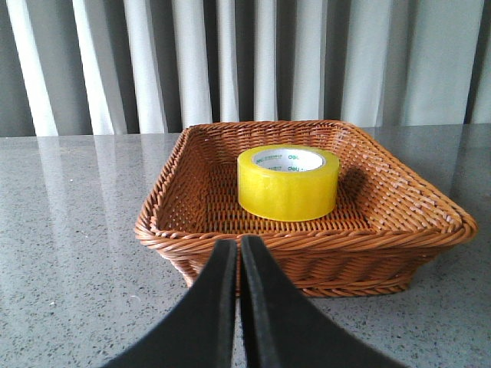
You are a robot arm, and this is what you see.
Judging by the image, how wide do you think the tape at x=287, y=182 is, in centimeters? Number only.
10.7
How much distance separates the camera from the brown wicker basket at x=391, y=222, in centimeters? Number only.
35.1
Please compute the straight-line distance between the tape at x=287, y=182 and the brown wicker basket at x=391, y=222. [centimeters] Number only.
10.3
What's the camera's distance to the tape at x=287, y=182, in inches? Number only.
14.7
